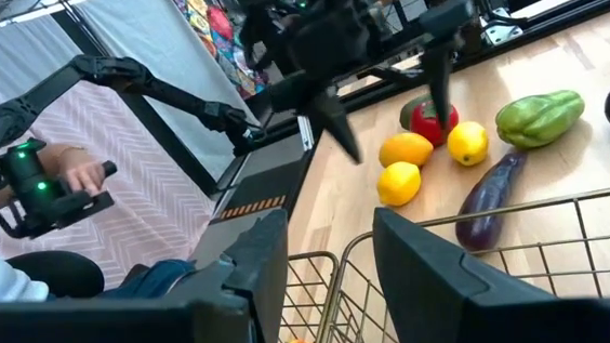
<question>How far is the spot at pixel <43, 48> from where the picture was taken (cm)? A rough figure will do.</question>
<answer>approx. 213 centimeters</answer>
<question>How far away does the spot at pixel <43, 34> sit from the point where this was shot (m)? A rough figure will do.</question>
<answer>approx. 2.17 meters</answer>
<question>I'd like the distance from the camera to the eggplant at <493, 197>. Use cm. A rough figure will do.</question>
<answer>approx. 35 centimeters</answer>
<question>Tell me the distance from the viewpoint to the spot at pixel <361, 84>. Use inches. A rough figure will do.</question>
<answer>approx. 36 inches</answer>
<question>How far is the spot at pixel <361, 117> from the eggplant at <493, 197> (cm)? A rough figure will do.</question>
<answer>approx. 46 centimeters</answer>
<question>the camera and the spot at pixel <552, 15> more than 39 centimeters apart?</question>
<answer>yes</answer>
